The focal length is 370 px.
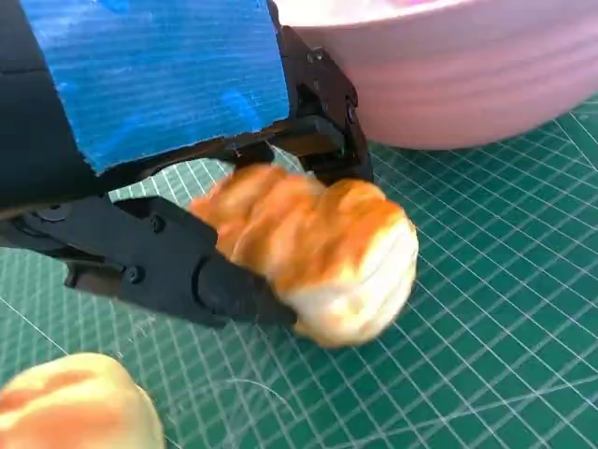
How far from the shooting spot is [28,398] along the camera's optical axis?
12.3cm

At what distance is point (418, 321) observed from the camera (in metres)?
0.141

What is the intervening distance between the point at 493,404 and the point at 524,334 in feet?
0.090

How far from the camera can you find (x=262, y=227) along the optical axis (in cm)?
12.2

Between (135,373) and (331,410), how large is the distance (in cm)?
9.3

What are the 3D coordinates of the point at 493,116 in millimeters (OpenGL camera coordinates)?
(71, 40, -131)

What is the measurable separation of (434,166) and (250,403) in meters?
0.144

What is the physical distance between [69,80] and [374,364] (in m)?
0.127

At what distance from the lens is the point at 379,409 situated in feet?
0.411

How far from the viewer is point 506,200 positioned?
6.48 inches

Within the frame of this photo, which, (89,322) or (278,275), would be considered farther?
(89,322)

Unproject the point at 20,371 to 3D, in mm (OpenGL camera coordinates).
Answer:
(-144, -75, -189)

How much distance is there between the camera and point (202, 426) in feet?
0.461

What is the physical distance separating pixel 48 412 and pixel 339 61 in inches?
5.90

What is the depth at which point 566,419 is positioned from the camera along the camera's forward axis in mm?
108

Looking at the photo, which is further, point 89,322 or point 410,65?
point 89,322

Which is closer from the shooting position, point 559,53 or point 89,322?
point 559,53

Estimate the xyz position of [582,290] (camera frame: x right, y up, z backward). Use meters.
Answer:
(0.102, -0.023, -0.130)

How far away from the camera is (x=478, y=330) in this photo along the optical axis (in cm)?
13.2

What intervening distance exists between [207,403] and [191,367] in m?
0.020

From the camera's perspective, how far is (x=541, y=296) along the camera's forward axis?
0.435 feet
